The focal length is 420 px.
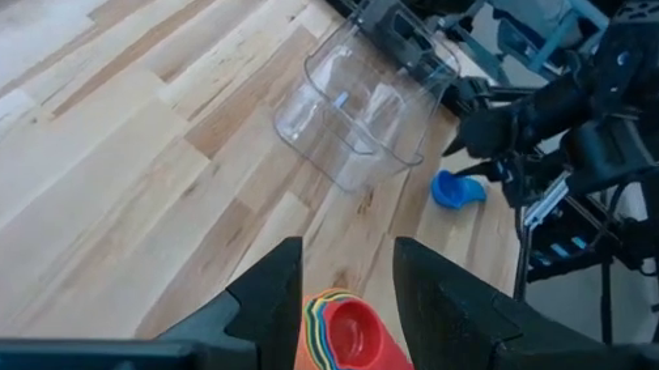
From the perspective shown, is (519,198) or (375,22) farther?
(375,22)

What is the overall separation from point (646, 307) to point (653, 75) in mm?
2765

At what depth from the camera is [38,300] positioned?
325 millimetres

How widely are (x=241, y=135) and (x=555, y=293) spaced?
212.4cm

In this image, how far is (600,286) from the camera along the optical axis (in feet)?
7.770

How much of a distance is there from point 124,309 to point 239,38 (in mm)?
366

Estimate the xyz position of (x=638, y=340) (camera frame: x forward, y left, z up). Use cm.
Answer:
(234.5, -168.3, -84.8)

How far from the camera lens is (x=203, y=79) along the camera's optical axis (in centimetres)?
49.9

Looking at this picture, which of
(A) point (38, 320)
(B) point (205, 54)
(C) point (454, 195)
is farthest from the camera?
(C) point (454, 195)

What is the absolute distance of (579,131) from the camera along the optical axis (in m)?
0.456

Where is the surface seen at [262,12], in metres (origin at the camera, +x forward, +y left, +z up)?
(0.602, 0.097, 0.247)

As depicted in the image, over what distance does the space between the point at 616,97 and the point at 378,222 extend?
0.941ft

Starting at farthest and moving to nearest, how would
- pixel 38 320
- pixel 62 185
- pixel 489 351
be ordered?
pixel 62 185 > pixel 38 320 > pixel 489 351

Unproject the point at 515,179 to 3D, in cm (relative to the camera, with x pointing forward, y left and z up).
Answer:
(52.9, -22.9, 0.6)

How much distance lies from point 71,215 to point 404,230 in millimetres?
386

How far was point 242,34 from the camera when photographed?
0.563 meters

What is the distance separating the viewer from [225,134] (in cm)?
48.2

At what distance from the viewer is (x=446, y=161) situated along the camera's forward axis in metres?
0.679

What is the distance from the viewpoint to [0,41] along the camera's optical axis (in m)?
0.391

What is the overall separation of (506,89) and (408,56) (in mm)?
171

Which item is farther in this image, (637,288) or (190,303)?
(637,288)

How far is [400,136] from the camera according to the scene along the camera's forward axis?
0.645m
